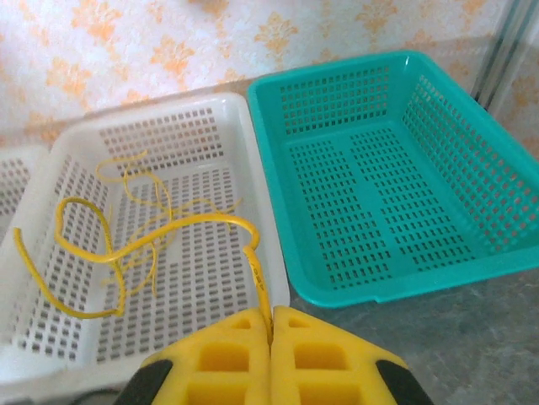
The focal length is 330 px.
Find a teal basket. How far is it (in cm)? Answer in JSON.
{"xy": [405, 196], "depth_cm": 43.9}
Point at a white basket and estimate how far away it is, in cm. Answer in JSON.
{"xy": [199, 141], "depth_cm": 49.4}
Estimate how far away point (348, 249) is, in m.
0.399
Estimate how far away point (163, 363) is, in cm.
6.2
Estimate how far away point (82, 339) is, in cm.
35.5
